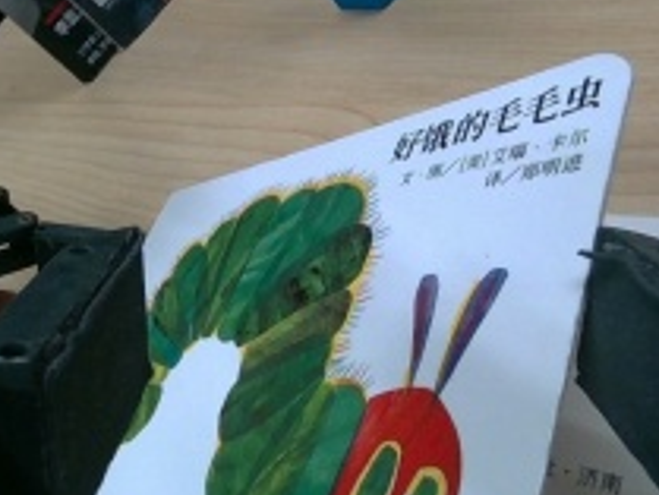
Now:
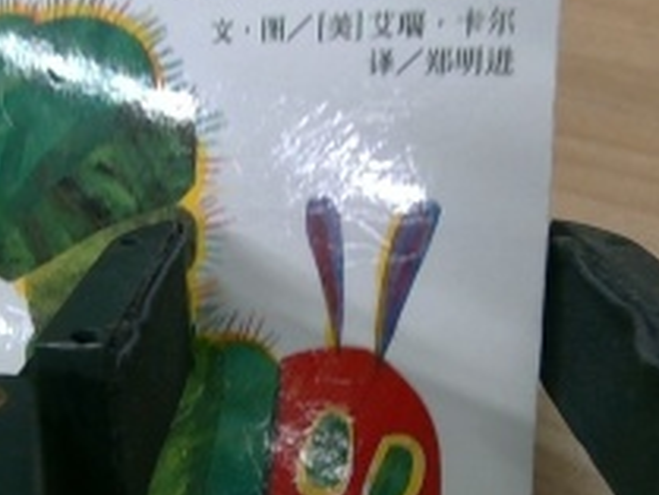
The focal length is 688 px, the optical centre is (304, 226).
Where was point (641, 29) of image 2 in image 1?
out of view
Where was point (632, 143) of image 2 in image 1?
out of view
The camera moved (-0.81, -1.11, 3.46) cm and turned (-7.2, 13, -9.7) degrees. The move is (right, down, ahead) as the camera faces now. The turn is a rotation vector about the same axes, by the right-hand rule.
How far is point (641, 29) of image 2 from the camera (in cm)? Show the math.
In image 1: out of view, so can't triangulate
Estimated depth ≈ 16.7 cm
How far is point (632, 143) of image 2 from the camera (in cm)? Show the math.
In image 1: out of view, so can't triangulate
Estimated depth ≈ 15.2 cm
